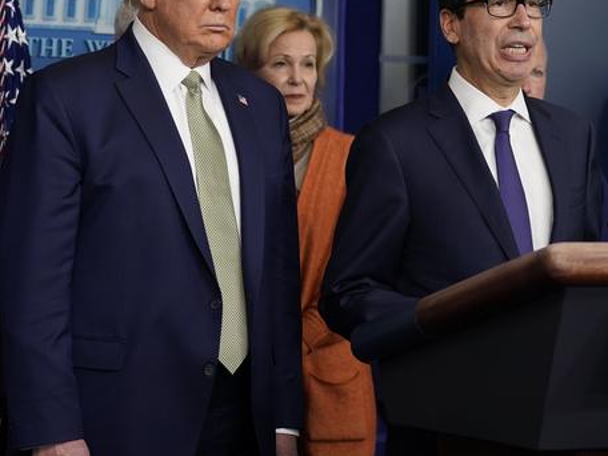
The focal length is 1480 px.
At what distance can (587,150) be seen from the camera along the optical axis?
2464mm

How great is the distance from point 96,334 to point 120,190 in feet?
0.78

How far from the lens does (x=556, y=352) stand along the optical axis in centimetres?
156

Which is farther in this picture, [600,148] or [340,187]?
[600,148]

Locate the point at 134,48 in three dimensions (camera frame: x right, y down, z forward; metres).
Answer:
(-0.30, -0.31, 2.58)

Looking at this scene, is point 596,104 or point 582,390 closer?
point 582,390

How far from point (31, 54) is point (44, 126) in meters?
2.58

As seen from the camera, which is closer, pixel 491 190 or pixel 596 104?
pixel 491 190

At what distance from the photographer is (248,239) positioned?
8.20 feet

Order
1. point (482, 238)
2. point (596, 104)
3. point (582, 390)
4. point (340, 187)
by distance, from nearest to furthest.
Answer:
point (582, 390) → point (482, 238) → point (340, 187) → point (596, 104)

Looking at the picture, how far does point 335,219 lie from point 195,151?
4.05ft

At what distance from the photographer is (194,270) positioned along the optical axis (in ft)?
8.02

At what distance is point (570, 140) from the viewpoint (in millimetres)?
2446

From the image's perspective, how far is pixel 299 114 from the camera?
3.89 meters

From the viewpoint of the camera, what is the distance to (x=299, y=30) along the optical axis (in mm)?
3968

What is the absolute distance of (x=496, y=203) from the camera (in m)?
2.31

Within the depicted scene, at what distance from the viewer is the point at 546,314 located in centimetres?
159

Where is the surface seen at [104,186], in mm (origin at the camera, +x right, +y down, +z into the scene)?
(-325, -69, 2415)

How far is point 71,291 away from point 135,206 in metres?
0.18

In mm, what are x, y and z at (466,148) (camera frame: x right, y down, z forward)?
(261, -128, 2382)

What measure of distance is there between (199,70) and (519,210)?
2.07ft

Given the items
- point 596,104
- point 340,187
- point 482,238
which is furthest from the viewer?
point 596,104

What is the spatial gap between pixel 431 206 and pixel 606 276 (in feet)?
2.70
